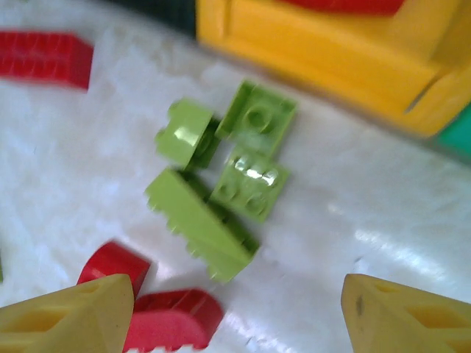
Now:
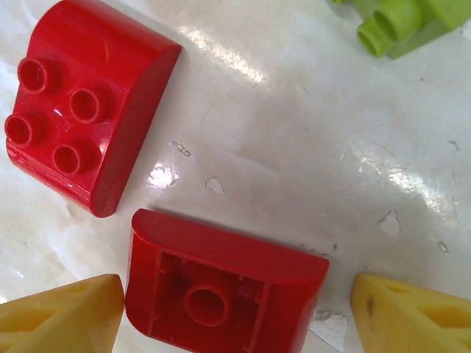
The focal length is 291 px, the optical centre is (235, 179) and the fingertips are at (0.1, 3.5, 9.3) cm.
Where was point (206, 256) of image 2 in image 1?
out of view
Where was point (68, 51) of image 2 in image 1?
[102, 271]
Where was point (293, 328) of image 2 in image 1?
out of view
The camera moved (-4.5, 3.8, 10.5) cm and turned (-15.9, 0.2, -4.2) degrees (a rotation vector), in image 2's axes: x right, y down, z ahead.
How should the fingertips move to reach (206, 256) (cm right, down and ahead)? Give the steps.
Match in image 1: out of view, so can't triangulate
Estimated depth ≈ 7.9 cm
Right of the camera = (x - centre x) · depth / focal length = (206 - 235) · 7.9 / 291 = -0.8 cm
Down from the camera = (y - centre y) · depth / focal length = (256 - 179) · 7.9 / 291 = 2.1 cm
Offset = (right, down, depth) - fingertips = (-0.8, 2.1, 7.9) - (0.1, 3.5, 9.3) = (-0.9, -1.4, -1.4) cm
Between the fingers? no
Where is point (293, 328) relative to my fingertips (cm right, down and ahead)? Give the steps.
Match in image 1: out of view, so can't triangulate
Estimated depth ≈ 7.9 cm
Right of the camera = (x - centre x) · depth / focal length = (293 - 235) · 7.9 / 291 = 1.6 cm
Down from the camera = (y - centre y) · depth / focal length = (328 - 179) · 7.9 / 291 = 4.0 cm
Offset = (right, down, depth) - fingertips = (1.6, 4.0, 7.9) - (0.1, 3.5, 9.3) = (1.5, 0.5, -1.4) cm
Between the fingers? yes
